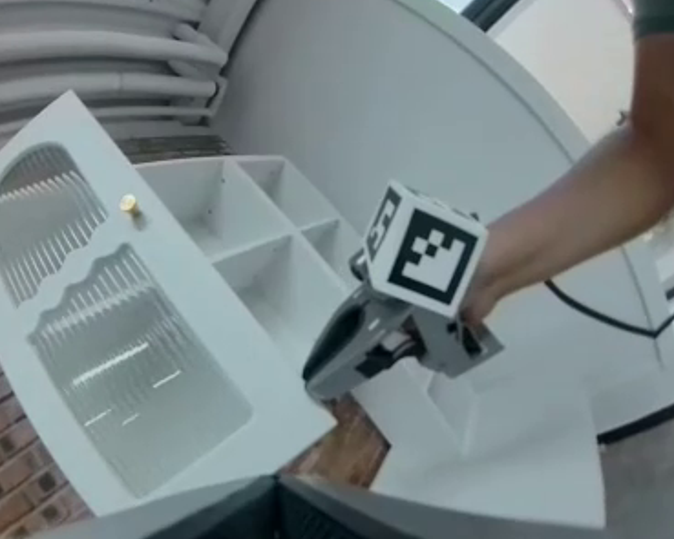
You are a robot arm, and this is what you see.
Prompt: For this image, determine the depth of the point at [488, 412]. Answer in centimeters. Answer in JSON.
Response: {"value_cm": 85.9}

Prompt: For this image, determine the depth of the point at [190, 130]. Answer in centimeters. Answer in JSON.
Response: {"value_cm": 137.2}

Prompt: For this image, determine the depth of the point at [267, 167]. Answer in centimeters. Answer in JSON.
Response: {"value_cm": 96.7}

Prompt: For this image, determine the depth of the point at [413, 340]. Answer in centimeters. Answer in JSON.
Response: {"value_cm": 23.2}

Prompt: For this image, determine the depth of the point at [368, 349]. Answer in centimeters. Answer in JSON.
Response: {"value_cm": 22.6}

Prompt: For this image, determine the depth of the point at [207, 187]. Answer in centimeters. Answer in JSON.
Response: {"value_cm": 80.9}

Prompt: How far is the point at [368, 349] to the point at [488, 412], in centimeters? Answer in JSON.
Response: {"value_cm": 90.8}

